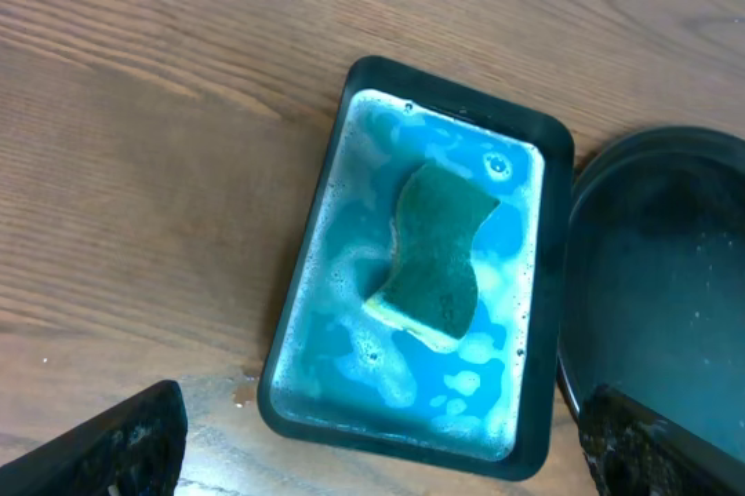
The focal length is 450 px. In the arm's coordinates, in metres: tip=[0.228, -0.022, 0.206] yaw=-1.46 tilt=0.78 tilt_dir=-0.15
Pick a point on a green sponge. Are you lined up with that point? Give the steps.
Green sponge: at (425, 301)
Where the gripper would land if lowered vertically: (302, 391)
Offset right in the image: about 0.075 m
Offset up in the image: about 0.058 m
Image right, in the arm's axes = (cos(yaw), sin(yaw)) = (cos(-1.46), sin(-1.46)) = (0.111, -0.994)
Image up, in the arm's axes = (-sin(yaw), cos(yaw)) = (0.994, 0.111)
Move = offset right * image right + offset up * image up = 0.075 * (0.111, -0.994) + 0.058 * (0.994, 0.111) = (0.066, -0.068) m
Target = tip + move = (0.228, -0.022) + (0.066, -0.068) = (0.294, -0.090) m
Distance to move = sqrt(0.066^2 + (-0.068)^2) = 0.095 m
Lined up (within 0.02 m)? 0.095 >= 0.02, so no
